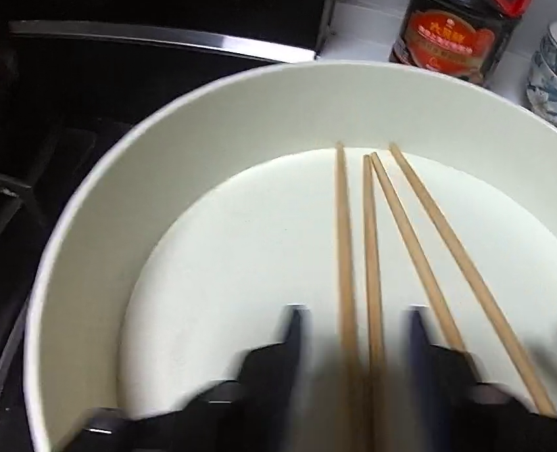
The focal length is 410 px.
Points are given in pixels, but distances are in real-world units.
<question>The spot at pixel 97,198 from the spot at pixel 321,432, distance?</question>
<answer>0.124m</answer>
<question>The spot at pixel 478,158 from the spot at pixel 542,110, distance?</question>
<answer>0.163m</answer>
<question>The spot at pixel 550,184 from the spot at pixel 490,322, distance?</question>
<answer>0.099m</answer>
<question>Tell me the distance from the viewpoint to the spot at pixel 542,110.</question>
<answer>0.311m</answer>
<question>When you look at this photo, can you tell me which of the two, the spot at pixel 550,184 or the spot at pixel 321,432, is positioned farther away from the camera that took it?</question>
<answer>the spot at pixel 550,184</answer>
